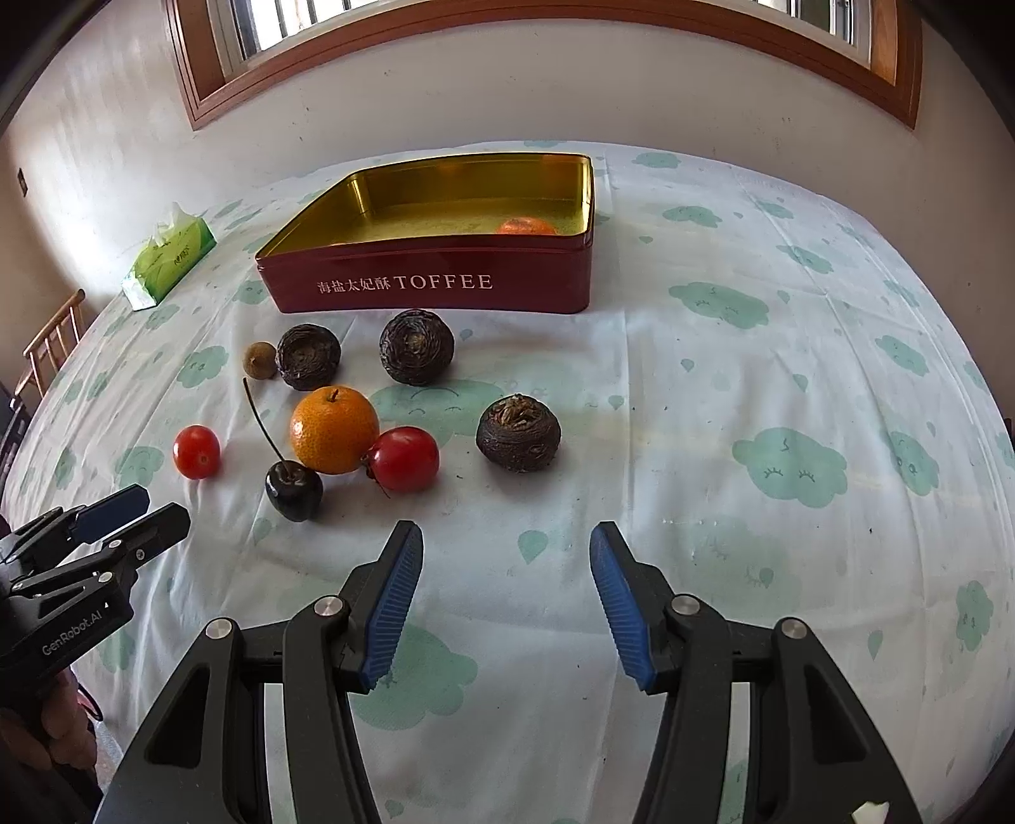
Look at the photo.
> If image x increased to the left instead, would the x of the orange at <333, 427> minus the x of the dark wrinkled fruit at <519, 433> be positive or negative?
Positive.
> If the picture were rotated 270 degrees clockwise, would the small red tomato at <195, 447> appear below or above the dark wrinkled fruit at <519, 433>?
Below.
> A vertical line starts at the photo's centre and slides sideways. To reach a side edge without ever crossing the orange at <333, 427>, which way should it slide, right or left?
Right.
